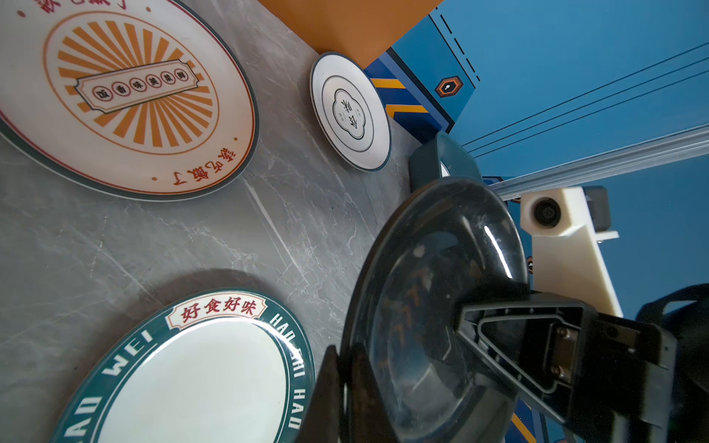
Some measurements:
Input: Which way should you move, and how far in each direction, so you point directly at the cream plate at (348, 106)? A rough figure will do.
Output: 0 cm to the right; 6 cm up
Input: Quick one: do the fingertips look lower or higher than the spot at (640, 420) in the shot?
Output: higher
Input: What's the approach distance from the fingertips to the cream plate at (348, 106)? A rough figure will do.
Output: 37 cm
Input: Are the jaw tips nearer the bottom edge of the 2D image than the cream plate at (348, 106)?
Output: yes
